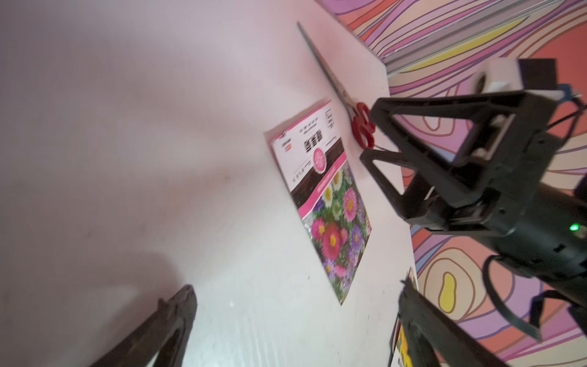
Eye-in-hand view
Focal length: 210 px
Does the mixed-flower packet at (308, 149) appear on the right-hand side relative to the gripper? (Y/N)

Y

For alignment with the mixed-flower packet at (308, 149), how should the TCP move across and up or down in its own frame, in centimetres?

right: 1.3 / up: 2.5

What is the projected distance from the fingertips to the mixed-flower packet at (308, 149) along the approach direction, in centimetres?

12.1

